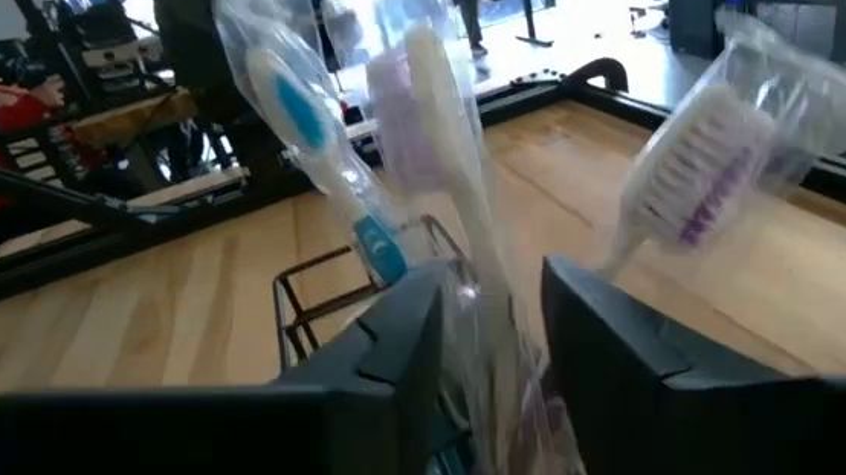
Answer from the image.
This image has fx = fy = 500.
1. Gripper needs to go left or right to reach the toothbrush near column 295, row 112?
Left
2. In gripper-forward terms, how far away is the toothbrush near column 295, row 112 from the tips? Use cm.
About 2.8 cm
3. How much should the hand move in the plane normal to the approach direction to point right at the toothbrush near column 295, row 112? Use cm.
Left 5.0 cm, up 3.2 cm
